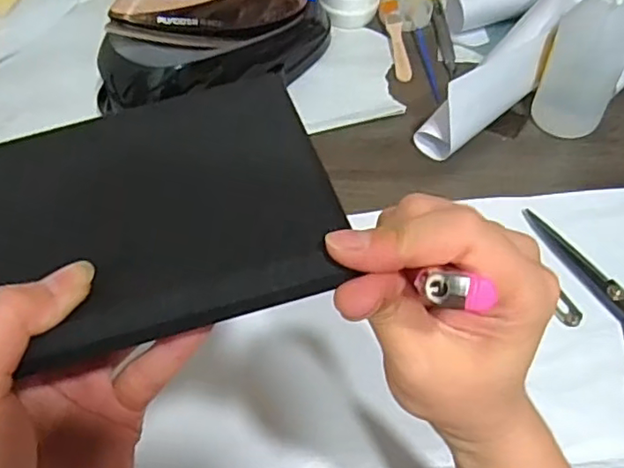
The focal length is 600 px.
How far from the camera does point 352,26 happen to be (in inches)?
31.13

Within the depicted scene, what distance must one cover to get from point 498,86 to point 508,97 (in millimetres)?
30

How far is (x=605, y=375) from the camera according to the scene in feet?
1.626

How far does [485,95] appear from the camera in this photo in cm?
62.9

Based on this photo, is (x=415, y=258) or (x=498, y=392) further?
(x=498, y=392)

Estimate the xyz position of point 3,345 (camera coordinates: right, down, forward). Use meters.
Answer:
(-0.094, 0.034, 0.184)

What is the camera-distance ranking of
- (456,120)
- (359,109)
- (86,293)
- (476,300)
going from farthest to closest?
(359,109) > (456,120) > (86,293) > (476,300)

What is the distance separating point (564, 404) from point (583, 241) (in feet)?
0.523

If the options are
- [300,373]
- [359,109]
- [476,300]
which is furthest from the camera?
[359,109]

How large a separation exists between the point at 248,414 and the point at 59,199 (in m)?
0.224

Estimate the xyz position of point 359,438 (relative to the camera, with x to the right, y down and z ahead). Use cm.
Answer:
(3.8, 16.5, 47.2)

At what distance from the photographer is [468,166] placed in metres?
0.646

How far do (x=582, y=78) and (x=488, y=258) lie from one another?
1.693 ft

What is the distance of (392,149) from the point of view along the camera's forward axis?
66.1cm

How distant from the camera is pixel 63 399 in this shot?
0.228 meters

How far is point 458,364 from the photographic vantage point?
0.214 meters

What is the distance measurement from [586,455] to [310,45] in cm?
54.8

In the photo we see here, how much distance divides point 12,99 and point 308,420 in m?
0.537

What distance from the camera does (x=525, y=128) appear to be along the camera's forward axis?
2.216ft

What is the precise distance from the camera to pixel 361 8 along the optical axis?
78.0 centimetres

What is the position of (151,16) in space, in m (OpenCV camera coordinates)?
(-0.160, -0.217, 0.610)

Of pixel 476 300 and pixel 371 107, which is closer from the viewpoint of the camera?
pixel 476 300

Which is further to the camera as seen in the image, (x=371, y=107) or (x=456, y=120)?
(x=371, y=107)
